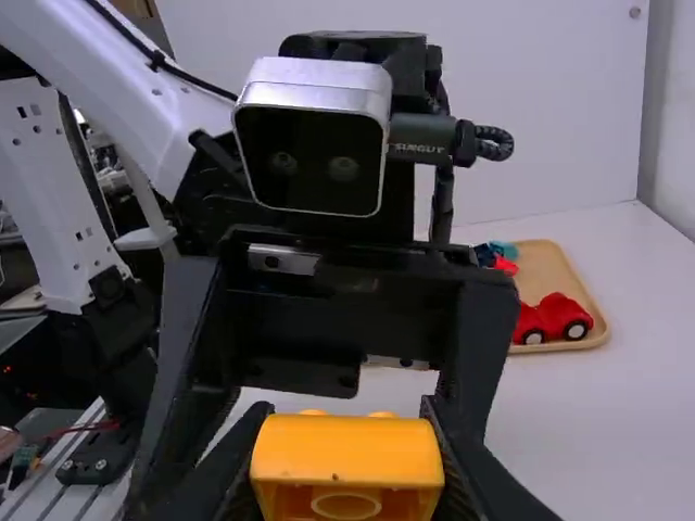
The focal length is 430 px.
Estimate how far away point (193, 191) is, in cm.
23.5
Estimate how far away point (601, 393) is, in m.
0.415
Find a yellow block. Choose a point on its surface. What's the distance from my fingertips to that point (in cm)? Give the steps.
Where the fingertips would meet: pixel (351, 421), depth: about 9.5 cm
Yellow block: pixel (321, 467), depth: about 6.8 cm
Forward = object depth - fingertip depth = 6.8 - 9.5 = -2.7 cm
Right of the fingertips: about -0.5 cm
Down from the fingertips: about -0.2 cm
Straight-line distance = sqrt(forward^2 + right^2 + down^2) = sqrt((-2.7)^2 + (-0.5)^2 + (-0.2)^2) = 2.8 cm
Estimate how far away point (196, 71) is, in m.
0.768
